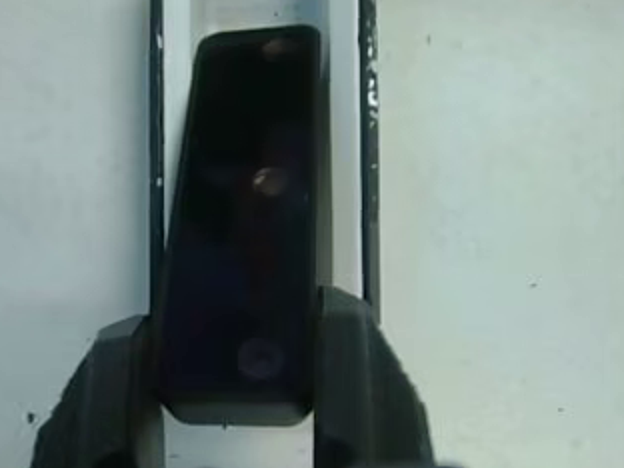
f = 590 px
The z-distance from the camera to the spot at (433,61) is 0.16 m.
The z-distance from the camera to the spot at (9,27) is 0.15 m.
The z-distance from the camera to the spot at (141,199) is 0.14 m.
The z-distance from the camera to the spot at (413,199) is 0.15 m.
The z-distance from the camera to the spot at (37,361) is 0.13 m.
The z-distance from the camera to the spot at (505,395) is 0.15 m.
